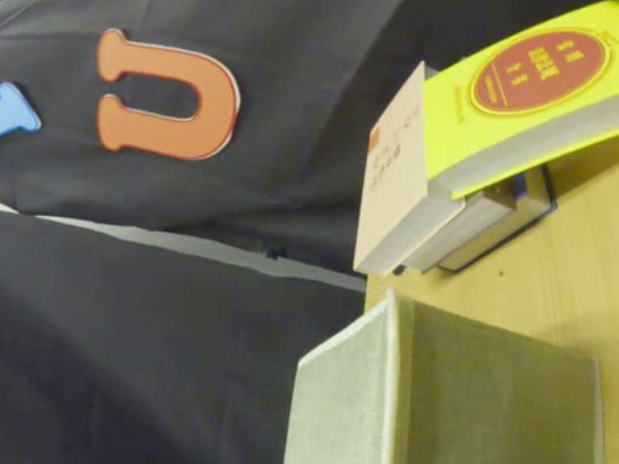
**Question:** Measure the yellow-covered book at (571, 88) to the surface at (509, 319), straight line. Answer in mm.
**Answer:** 251 mm

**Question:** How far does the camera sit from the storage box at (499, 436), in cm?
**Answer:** 17.5 cm

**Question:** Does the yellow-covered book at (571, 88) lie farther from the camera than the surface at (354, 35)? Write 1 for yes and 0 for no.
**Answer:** 0

